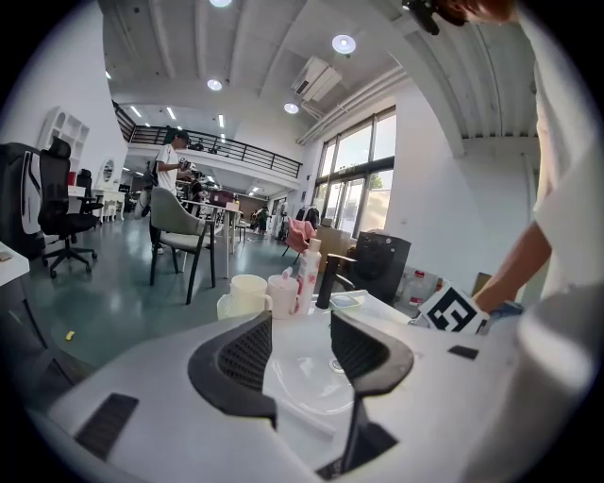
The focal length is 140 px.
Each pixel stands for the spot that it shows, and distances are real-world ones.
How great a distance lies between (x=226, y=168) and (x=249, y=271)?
16.843 ft

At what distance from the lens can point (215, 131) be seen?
203.29 inches

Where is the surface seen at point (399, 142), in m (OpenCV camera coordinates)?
(2.041, -2.038, 2.261)

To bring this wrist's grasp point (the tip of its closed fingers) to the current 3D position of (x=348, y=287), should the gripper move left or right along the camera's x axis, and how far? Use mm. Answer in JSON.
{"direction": "right", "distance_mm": 122}

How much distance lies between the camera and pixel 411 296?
4.492ft

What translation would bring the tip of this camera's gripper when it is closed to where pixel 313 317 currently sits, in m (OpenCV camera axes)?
(0.029, 0.168, 0.272)

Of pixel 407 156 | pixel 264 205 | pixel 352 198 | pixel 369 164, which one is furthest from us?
pixel 264 205

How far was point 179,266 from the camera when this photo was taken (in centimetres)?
125.6

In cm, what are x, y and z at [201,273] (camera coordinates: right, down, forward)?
(-111.3, 36.1, 138.7)

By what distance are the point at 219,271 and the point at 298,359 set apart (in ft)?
5.541

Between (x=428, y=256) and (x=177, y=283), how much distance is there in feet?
10.520

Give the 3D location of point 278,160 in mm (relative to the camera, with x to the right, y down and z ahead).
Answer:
(-993, -3586, 5840)

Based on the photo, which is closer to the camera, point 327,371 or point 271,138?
point 327,371

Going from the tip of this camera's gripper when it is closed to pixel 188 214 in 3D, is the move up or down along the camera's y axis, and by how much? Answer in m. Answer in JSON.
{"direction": "up", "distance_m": 0.223}

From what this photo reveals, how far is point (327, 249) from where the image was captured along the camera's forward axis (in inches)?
97.88

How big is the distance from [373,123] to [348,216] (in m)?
2.948

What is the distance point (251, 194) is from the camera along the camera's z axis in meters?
7.173

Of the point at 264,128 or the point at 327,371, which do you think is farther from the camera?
the point at 264,128

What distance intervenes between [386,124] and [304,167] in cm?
391.3

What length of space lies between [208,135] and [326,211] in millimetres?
5805

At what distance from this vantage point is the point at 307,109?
14.138 ft

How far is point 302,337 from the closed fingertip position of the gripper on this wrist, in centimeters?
25.0

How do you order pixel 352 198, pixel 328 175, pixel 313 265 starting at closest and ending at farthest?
pixel 313 265 → pixel 352 198 → pixel 328 175

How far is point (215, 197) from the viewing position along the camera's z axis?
5.358 ft

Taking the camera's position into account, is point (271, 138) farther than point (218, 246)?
Yes

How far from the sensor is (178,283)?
1.049 m

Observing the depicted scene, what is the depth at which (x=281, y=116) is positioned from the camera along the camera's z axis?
5.309m
